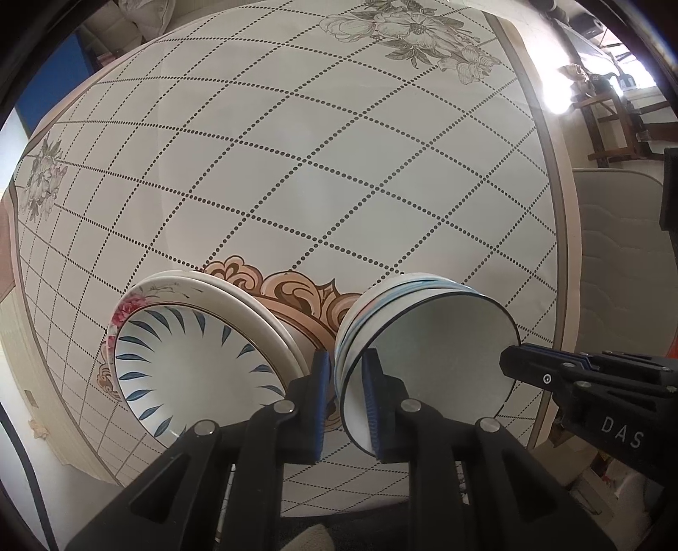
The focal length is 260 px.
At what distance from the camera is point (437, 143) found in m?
0.18

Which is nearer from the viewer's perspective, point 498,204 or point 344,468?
point 498,204

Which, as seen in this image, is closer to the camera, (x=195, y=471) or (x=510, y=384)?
(x=195, y=471)

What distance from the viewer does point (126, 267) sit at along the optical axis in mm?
187

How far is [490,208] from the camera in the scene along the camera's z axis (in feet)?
0.65

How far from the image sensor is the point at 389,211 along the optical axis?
19.5cm

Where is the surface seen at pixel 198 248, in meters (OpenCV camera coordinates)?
(-0.118, -0.033, 0.190)

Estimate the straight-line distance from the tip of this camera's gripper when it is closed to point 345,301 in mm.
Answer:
81

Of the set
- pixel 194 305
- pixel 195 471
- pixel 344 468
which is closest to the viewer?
pixel 195 471

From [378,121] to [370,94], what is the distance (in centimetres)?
2.8

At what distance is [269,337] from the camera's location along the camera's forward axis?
165 millimetres

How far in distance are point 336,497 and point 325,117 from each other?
425mm

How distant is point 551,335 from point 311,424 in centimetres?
30.9

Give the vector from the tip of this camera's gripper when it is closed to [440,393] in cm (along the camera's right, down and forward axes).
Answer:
(6.4, 3.3, 1.9)

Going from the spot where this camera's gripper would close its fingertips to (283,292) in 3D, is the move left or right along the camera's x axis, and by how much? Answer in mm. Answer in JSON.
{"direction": "left", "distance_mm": 45}

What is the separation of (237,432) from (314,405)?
0.089 ft

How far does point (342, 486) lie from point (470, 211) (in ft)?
1.12

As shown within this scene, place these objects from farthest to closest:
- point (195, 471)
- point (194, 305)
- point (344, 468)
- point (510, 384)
1. point (344, 468)
2. point (194, 305)
3. point (510, 384)
4. point (195, 471)

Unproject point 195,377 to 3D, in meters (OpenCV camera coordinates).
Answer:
(-0.128, 0.078, 0.193)

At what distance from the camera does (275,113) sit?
0.562ft

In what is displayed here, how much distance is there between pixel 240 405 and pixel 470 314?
0.20 m

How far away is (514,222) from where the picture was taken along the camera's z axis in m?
0.20

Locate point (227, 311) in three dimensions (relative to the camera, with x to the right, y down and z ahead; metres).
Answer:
(-0.075, 0.015, 0.160)

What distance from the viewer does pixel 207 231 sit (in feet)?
0.62

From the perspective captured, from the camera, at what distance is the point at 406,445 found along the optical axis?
0.208ft

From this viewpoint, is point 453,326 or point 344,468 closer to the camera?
point 453,326

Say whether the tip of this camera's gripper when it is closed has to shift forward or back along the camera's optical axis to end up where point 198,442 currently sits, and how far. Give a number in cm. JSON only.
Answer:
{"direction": "back", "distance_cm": 7.3}
